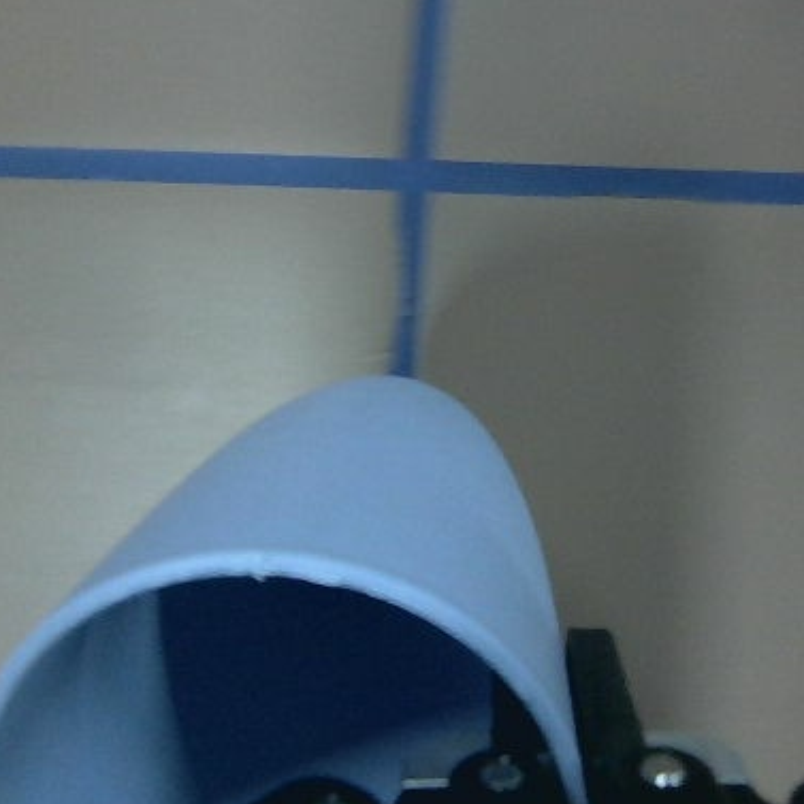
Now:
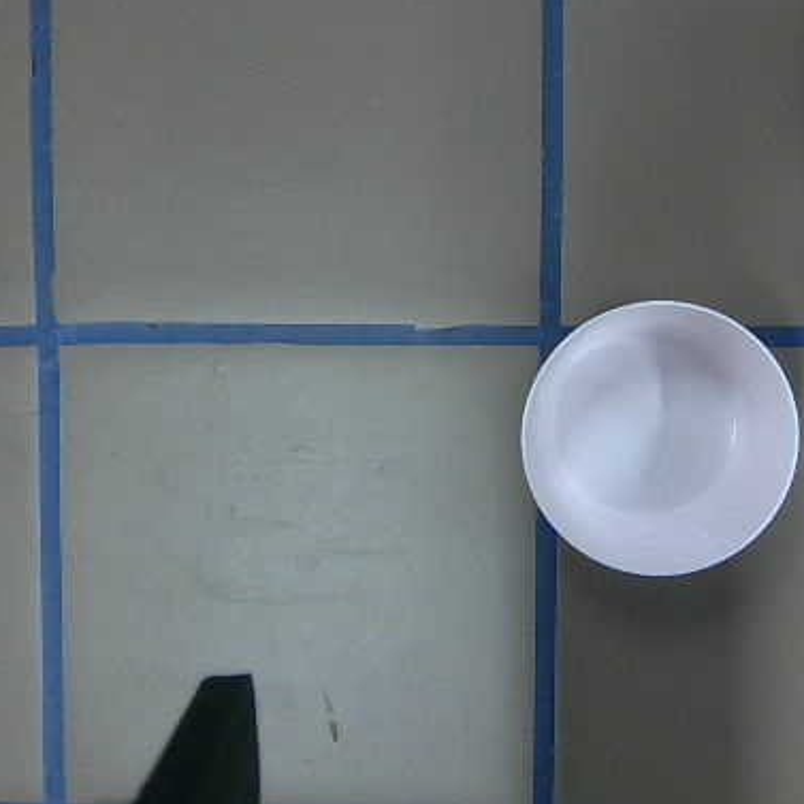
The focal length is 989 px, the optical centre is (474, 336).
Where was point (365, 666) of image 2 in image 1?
out of view
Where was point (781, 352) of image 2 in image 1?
out of view
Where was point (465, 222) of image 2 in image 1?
hidden
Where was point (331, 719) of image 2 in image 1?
out of view
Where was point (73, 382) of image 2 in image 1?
out of view
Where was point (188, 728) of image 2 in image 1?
on the gripper
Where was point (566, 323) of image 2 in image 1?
out of view
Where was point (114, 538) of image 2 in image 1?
out of view
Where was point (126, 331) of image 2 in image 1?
out of view
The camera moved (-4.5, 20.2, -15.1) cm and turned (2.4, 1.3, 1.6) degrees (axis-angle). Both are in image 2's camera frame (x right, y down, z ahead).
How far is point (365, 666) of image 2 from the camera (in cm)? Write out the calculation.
In image 1: out of view, so can't triangulate
Depth ≈ 48.1 cm
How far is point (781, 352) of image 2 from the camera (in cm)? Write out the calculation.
In image 1: out of view, so can't triangulate
Depth ≈ 46.8 cm
